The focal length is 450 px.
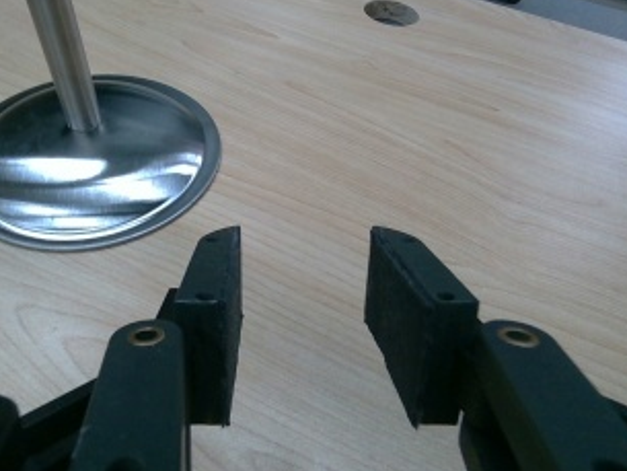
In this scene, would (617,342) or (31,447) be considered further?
(617,342)

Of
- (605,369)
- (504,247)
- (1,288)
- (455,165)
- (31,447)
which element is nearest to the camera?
(31,447)

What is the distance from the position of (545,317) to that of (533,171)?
0.351 feet

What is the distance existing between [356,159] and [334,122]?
0.120ft

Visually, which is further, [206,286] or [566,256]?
[566,256]

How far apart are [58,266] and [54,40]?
104mm

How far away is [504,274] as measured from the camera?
9.28 inches

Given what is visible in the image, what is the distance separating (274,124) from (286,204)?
6.9 cm

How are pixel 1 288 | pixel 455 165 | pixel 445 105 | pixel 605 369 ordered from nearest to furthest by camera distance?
pixel 1 288
pixel 605 369
pixel 455 165
pixel 445 105

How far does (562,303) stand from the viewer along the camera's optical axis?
9.05 inches

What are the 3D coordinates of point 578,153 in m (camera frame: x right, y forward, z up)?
(0.172, 0.310, 0.054)

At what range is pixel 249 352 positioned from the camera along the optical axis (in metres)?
0.187

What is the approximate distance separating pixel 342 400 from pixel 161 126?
0.596ft

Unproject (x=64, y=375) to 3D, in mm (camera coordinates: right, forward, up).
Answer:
(-99, 167, -56)

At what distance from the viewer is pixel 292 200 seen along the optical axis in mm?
245

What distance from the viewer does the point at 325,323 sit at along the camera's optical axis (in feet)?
0.660

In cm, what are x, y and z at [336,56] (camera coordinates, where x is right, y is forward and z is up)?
(1.6, 34.6, 13.8)

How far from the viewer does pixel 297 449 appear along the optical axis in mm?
167

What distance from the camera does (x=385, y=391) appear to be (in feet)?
0.612

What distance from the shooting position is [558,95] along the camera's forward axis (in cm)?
35.2

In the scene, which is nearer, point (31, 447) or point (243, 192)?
point (31, 447)

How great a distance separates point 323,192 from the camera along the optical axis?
25.3 centimetres
